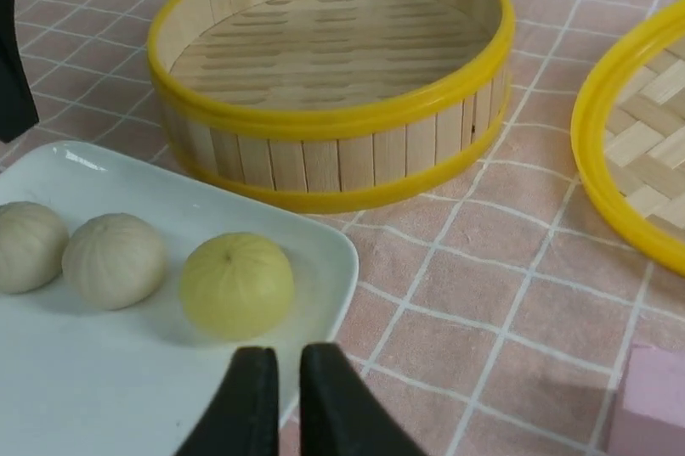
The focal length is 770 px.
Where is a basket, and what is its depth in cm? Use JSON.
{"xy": [329, 47], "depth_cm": 52.9}
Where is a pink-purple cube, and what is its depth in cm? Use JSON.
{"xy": [669, 422], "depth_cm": 28.1}
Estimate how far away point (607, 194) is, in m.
0.404
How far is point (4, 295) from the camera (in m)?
0.412
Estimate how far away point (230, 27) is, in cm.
56.1
